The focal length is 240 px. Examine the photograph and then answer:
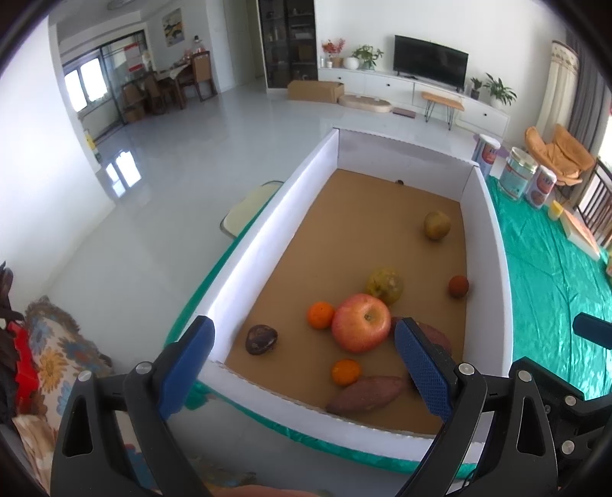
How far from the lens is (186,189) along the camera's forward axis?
1446 millimetres

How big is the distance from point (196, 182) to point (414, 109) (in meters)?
2.46

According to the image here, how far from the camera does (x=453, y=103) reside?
1768 mm

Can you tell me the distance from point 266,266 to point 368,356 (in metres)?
0.17

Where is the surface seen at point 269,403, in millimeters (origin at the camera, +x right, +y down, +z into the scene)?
(-24, 108, 144)

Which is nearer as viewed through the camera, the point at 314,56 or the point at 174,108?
the point at 314,56

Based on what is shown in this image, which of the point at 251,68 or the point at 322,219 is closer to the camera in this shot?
the point at 322,219

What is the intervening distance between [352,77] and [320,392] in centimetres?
306.8

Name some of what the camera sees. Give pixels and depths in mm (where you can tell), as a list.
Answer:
- small brown fruit [458,286]: 278 mm
- patterned cushion [50,344]
- red apple [360,323]: 229 mm
- white box [268,226]: 268 mm

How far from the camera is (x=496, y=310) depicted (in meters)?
0.19

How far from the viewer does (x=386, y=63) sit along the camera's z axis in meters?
2.00

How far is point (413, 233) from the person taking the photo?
370 millimetres

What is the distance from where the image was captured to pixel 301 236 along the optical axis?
374mm

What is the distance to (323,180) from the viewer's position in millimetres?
441

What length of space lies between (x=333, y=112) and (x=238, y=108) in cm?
124.4

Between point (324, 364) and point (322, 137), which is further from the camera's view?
point (322, 137)

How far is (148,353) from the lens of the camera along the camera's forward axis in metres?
0.78

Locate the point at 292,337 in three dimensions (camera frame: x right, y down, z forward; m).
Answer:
(-0.013, 0.101, 0.275)
